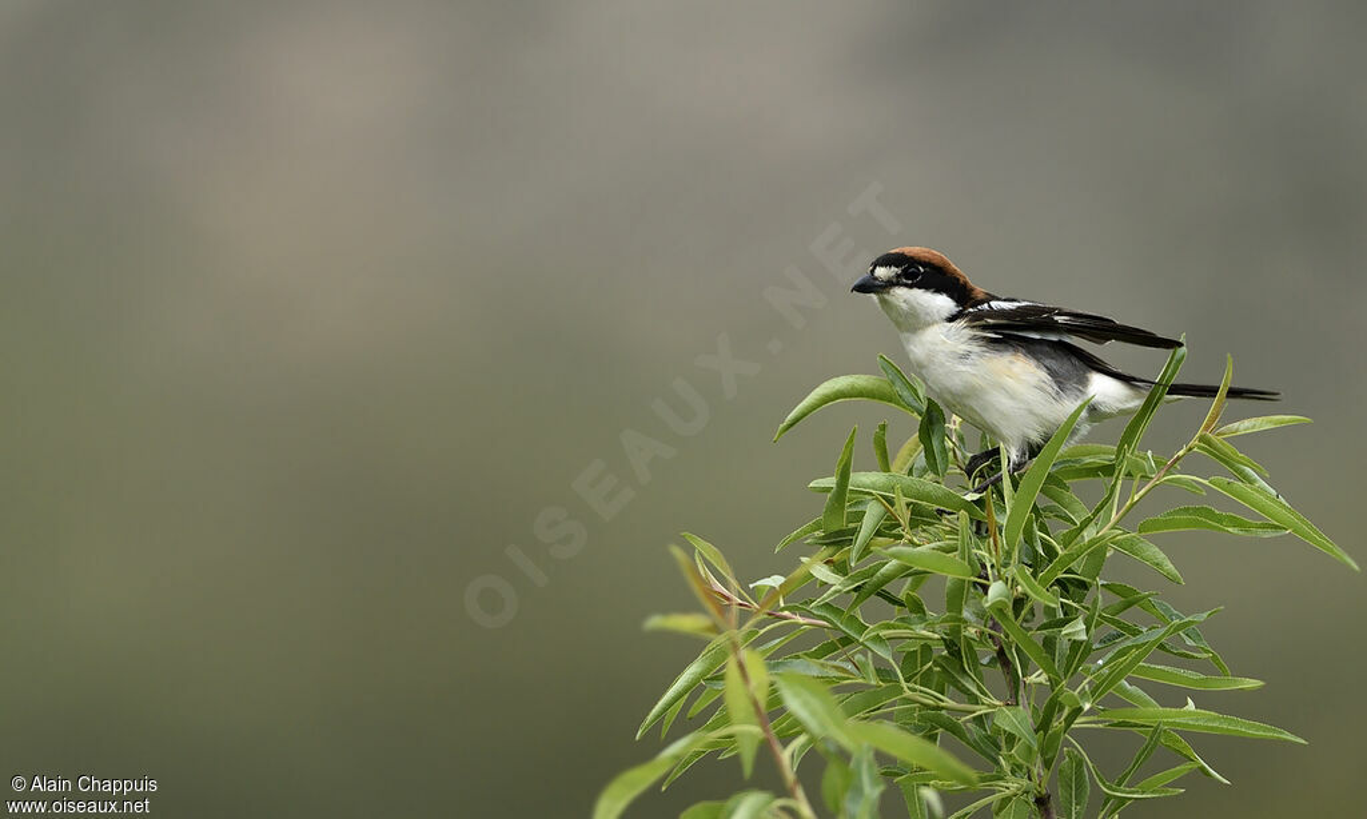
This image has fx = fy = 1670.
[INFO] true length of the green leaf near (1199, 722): 8 cm.
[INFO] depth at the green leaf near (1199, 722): 69 cm.
